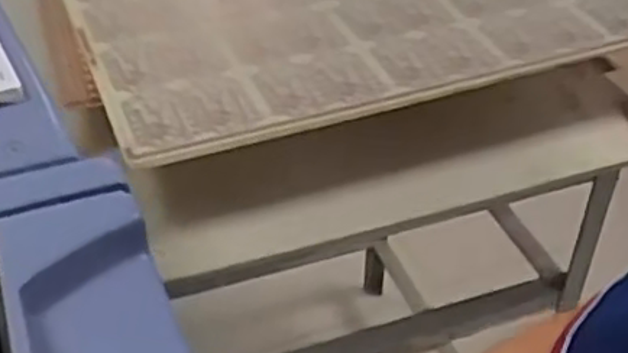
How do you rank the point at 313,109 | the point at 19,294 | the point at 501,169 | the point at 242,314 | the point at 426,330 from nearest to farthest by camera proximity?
the point at 19,294 → the point at 313,109 → the point at 501,169 → the point at 426,330 → the point at 242,314

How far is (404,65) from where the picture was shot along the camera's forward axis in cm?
82.2

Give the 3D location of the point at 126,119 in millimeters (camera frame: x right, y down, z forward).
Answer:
(-159, -49, 751)

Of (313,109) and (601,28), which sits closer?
(313,109)

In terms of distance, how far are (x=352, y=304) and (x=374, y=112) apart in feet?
3.056

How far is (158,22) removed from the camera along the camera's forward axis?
0.858 meters

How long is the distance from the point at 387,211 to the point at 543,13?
278mm

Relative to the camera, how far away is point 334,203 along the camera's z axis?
0.822 meters

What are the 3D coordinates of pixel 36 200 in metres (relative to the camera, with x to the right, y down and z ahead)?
(-0.151, 0.013, 0.484)

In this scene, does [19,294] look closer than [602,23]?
Yes

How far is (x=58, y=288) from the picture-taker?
452 millimetres

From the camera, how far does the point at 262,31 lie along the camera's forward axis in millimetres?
859

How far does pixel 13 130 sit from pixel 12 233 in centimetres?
8.5

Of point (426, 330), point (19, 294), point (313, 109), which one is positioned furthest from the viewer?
point (426, 330)

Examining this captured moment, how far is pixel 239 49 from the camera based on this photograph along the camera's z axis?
83.3 centimetres

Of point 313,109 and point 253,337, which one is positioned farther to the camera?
point 253,337

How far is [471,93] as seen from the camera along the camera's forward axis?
2.675ft

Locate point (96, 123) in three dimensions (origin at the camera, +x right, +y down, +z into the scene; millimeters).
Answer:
(-203, -49, 823)

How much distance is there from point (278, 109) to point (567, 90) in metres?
0.343

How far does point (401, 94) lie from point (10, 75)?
364 millimetres

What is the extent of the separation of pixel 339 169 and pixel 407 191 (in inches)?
2.86

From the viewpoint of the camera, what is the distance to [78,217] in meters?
0.472

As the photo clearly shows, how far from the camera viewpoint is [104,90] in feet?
2.601
